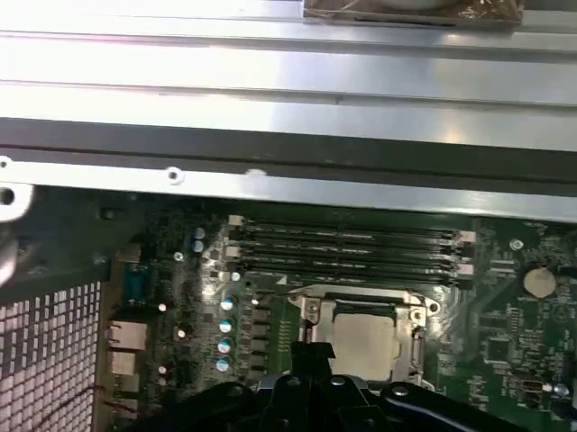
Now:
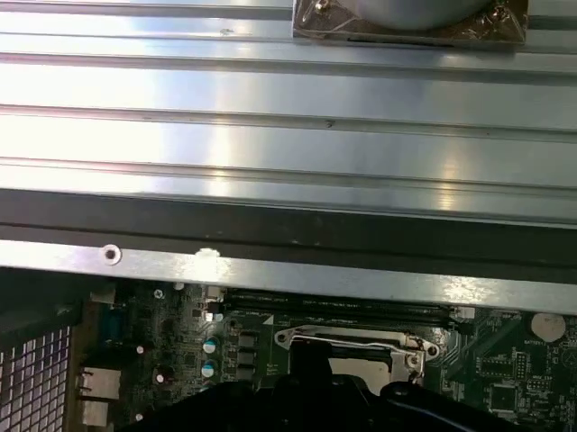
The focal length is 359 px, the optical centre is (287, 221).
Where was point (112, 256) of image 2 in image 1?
[174, 177]
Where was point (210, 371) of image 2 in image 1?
[228, 327]
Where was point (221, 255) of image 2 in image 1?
[267, 174]
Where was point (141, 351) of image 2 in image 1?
[163, 308]
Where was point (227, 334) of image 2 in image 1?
[243, 293]
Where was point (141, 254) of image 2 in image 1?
[199, 175]
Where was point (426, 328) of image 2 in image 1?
[428, 286]
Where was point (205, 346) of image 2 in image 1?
[222, 303]
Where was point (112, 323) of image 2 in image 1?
[135, 283]
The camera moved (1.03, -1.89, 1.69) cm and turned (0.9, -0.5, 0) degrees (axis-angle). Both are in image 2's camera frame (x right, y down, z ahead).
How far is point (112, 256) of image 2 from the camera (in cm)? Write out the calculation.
Same point in image 1: (174, 177)
Lens distortion: small
Corrected for the turn = (174, 177) rotated by (-0.9, 0.5, 0) degrees = (178, 183)
Shift in y = 183 − 256 = -73 px
Pixels from centre = 183 − 221 = -38 px
Depth = (focal length × move down − pixels from centre × move ahead) ÷ shift = (359 × (-1.89) − (-38) × 1.69) ÷ (-73) = (-678.51 − (-64.22)) ÷ (-73) = -614.29 ÷ (-73) = 8.4 cm
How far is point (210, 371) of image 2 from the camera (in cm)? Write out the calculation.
Same point in image 1: (228, 327)
Lens distortion: small
Corrected for the turn = (228, 327) rotated by (-0.9, 0.5, 0) degrees = (231, 333)
Shift in y = 333 − 371 = -38 px
Pixels from centre = 333 − 221 = 112 px
Depth = (focal length × move down − pixels from centre × move ahead) ÷ shift = (359 × (-1.89) − 112 × 1.69) ÷ (-38) = (-678.51 − 189.28) ÷ (-38) = -867.79 ÷ (-38) = 22.8 cm
